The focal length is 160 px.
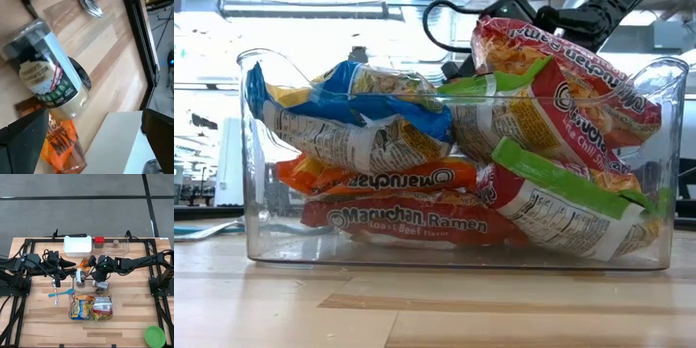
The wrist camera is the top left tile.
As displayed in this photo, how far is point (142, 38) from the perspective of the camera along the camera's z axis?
49.6 centimetres

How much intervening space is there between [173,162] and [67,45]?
22.4 centimetres

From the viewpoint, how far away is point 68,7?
26.7 cm

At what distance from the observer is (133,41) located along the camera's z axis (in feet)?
1.61

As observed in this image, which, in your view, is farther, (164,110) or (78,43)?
(164,110)

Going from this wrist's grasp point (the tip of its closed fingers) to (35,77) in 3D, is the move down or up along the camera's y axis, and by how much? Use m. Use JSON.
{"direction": "up", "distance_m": 0.030}

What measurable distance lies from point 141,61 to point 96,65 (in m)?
0.27

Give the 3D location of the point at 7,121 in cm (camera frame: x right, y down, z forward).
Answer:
(-9.2, 3.9, 17.6)

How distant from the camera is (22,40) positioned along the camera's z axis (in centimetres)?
14.6

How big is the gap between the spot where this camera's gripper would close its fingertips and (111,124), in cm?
21.5

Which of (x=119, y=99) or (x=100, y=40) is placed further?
(x=119, y=99)

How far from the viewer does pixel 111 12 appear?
0.38 meters

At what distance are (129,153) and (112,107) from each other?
0.454ft

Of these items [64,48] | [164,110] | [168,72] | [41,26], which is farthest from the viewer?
[168,72]

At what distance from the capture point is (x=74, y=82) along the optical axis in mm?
186

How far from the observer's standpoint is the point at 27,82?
6.63 inches

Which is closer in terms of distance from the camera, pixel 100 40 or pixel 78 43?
pixel 78 43

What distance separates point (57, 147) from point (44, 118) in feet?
0.42

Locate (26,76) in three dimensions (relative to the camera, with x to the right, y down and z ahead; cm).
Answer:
(-6.4, -1.1, 16.4)

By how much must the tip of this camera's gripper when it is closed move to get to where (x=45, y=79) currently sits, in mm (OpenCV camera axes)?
(-51, -27, 57)

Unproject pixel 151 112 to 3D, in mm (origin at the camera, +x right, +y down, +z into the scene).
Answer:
(39, 15, 96)

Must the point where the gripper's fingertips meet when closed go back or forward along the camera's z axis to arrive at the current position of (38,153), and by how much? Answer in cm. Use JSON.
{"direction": "back", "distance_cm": 2.1}

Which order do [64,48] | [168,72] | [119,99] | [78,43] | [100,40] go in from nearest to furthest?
[64,48], [78,43], [100,40], [119,99], [168,72]

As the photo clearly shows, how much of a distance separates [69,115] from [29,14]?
144 millimetres

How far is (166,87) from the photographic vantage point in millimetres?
4227

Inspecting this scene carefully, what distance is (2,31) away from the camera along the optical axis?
17.7cm

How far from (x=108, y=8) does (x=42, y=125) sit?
360 mm
